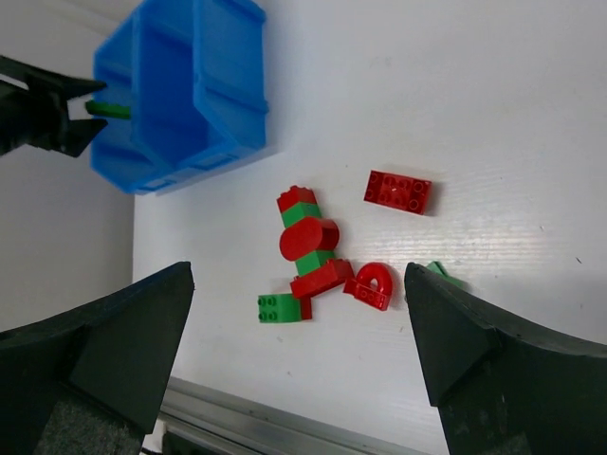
Q1. how far do the fingers have to go forward to get to the green brick @ (x=300, y=210)
A1. 19cm.

